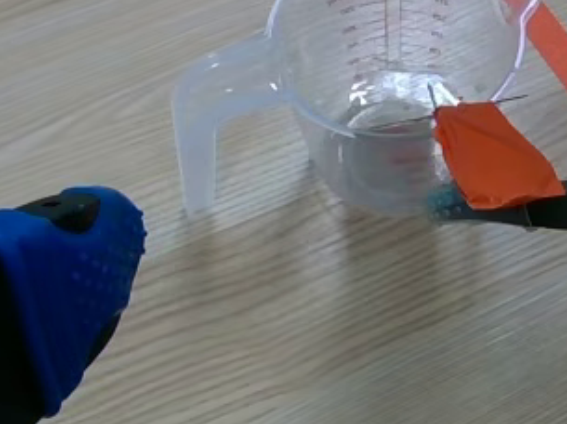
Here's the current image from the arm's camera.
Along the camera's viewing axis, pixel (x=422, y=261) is 12.2 inches out.
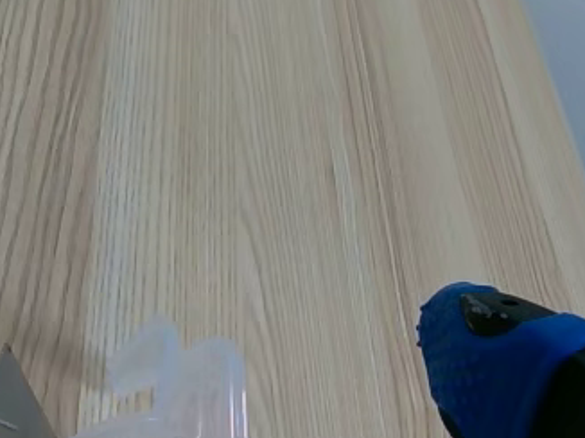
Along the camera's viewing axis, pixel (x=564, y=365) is 3.3 inches out.
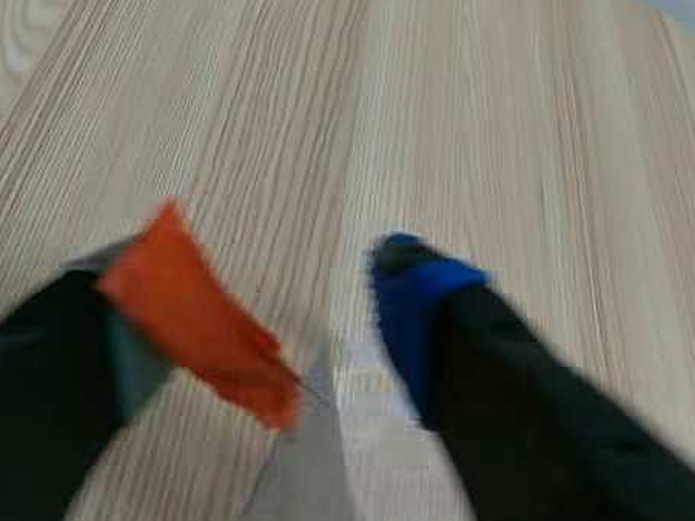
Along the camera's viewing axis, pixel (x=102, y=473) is 8.8 inches out.
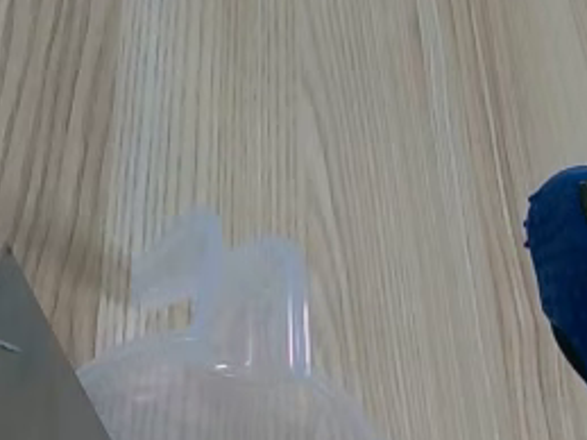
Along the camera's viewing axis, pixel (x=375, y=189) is 13.6 inches out.
